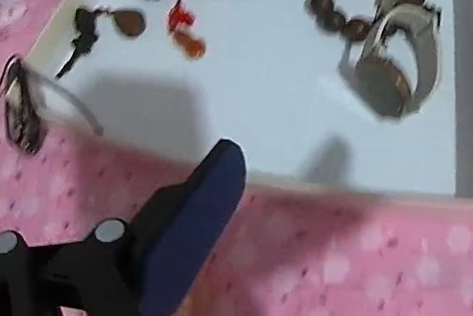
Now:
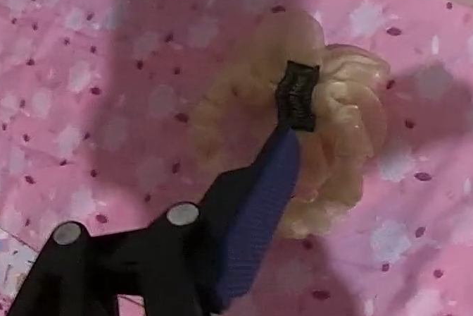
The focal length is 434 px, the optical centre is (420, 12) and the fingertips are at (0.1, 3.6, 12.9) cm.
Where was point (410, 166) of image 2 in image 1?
out of view
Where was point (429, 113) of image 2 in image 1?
[242, 279]
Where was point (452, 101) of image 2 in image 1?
[259, 269]
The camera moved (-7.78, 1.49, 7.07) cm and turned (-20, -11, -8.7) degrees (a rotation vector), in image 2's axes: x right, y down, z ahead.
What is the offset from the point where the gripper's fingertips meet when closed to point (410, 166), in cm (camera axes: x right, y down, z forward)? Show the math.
Same point in image 1: out of view, so can't triangulate
Estimated depth ≈ 17.4 cm
Right of the camera ≈ -0.4 cm
Down from the camera ≈ 6.5 cm
From the fingertips = (right, down, depth) - fingertips = (-0.4, 6.5, 17.4) - (0.1, 3.6, 12.9) = (-0.5, 2.9, 4.5) cm
Between the fingers? no
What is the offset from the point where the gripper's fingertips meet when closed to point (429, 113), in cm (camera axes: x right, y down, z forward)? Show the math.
Same point in image 1: (242, 279)
Lens distortion: too large to triangulate
Estimated depth ≈ 18.4 cm
Right of the camera = (x - centre x) * depth / focal length = (429 - 420) * 18.4 / 434 = 0.4 cm
Down from the camera = (y - centre y) * depth / focal length = (113 - 12) * 18.4 / 434 = 4.3 cm
From the fingertips = (right, down, depth) - fingertips = (0.4, 4.3, 18.4) - (0.1, 3.6, 12.9) = (0.3, 0.7, 5.5) cm
Between the fingers? no
